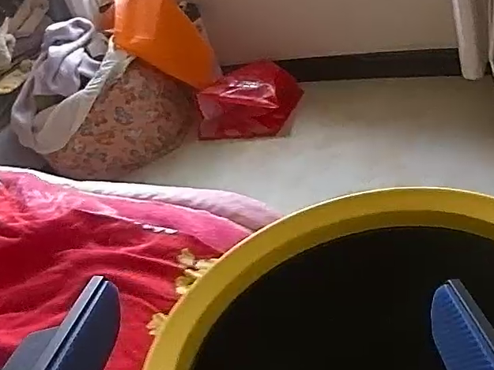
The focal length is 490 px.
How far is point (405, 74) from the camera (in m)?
1.567
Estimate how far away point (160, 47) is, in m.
1.559
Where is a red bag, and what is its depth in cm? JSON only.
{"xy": [250, 101], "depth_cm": 156.0}
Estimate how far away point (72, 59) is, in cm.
150.2
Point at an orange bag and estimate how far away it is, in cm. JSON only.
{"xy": [150, 26], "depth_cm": 153.2}
